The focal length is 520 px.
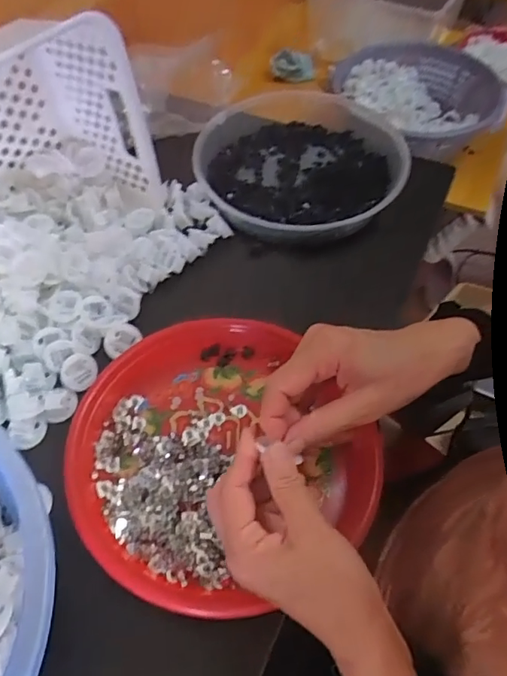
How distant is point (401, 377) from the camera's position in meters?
0.337

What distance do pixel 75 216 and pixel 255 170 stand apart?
0.216 m

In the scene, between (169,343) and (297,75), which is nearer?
(169,343)

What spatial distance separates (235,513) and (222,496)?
1.8cm

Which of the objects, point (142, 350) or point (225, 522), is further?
point (142, 350)

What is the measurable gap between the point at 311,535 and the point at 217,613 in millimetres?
101

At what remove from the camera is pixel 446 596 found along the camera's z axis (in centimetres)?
36.2

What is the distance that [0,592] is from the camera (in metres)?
0.313

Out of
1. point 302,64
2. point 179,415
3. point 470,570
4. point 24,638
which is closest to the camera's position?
point 24,638

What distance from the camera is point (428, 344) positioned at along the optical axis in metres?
0.356

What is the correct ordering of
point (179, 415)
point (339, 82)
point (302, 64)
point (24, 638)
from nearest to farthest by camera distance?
point (24, 638)
point (179, 415)
point (339, 82)
point (302, 64)

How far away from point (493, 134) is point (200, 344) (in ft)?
2.920

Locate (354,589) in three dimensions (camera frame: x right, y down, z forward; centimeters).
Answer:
(5.5, 13.9, 28.2)

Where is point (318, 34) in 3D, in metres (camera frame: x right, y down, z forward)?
(0.142, -0.671, 1.229)

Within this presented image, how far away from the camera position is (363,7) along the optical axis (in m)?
1.269

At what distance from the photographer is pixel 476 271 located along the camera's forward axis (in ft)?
4.994

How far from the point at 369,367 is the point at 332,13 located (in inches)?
45.24

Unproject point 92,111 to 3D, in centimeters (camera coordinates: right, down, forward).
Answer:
(-16.7, -23.2, 54.6)

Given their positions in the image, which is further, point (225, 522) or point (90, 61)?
point (90, 61)

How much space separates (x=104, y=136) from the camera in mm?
557

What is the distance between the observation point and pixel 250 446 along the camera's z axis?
13.18 inches

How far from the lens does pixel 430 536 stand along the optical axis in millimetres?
415

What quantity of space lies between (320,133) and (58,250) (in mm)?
348
